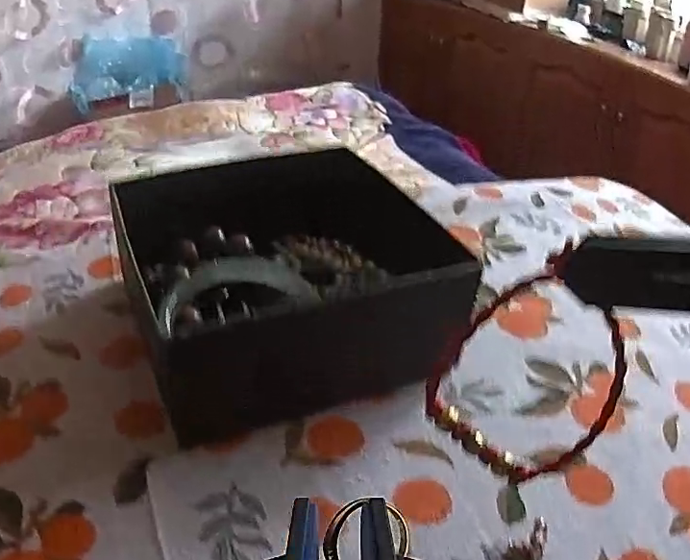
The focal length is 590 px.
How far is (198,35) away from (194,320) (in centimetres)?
193.4

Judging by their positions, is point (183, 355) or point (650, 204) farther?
point (650, 204)

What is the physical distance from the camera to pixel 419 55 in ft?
6.746

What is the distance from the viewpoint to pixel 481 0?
68.18 inches

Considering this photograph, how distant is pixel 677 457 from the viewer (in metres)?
0.224

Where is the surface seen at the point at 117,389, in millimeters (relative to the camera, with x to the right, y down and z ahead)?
(-96, 44, 234)

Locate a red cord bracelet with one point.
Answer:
(520, 385)

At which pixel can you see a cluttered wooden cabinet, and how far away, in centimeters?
(582,92), 146.7 centimeters

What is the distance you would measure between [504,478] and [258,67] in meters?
2.052

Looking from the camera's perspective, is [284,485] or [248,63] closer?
[284,485]

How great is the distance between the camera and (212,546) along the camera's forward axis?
17.8 centimetres

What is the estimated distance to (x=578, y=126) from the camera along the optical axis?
1.507 metres

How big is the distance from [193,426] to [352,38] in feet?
7.164

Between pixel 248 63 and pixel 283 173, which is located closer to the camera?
pixel 283 173

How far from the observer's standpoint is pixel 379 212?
0.295 metres

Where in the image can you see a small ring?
(349, 546)

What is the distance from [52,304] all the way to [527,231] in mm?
290

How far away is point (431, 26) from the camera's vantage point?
195.6 cm

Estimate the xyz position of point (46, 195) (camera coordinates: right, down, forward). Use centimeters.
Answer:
(-56.2, -17.7, 101.9)

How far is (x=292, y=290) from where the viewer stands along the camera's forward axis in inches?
10.19

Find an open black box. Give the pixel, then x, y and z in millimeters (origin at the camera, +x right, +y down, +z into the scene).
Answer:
(313, 342), at (-11, 22, 208)
